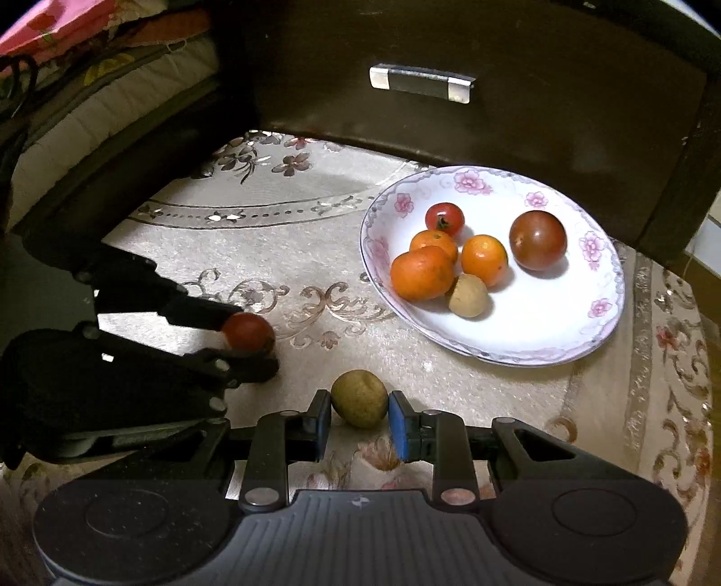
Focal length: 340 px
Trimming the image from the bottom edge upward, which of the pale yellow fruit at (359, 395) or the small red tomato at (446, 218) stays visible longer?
the small red tomato

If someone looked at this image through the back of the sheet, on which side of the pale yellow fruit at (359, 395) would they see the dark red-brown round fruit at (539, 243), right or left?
left

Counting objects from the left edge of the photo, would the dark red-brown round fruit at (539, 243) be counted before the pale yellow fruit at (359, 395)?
no

